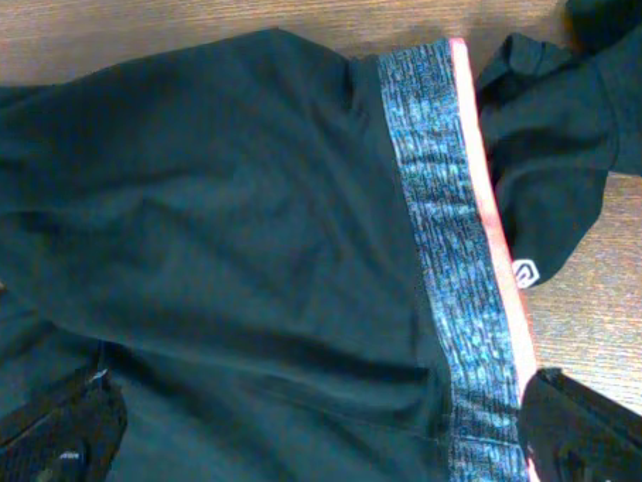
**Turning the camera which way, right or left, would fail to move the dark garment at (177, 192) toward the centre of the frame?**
Right.

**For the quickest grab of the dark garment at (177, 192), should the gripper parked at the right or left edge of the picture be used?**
Left.

